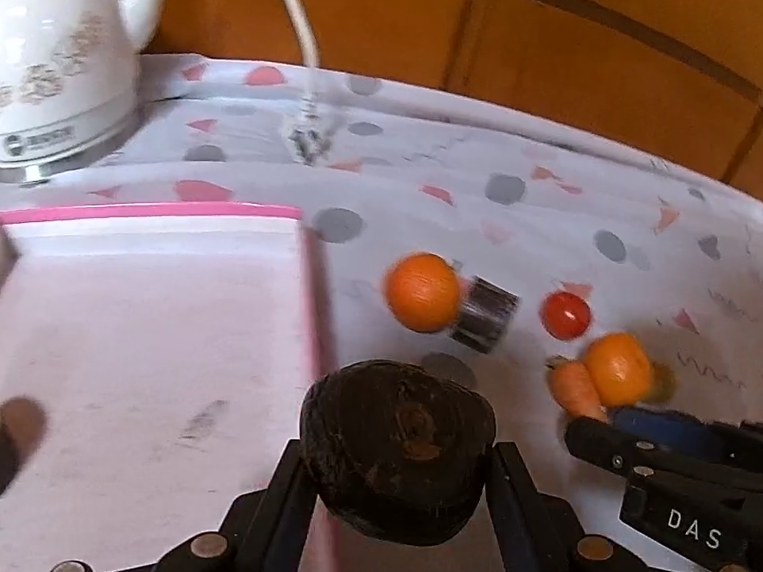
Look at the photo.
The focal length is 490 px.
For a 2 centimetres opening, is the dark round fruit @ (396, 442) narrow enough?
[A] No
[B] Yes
A
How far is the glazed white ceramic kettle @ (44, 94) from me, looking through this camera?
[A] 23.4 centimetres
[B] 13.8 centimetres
A
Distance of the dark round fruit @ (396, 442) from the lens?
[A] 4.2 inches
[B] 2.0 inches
A
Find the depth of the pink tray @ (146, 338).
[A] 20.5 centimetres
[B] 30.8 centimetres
A
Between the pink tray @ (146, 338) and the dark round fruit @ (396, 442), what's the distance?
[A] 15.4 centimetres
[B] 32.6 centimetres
A
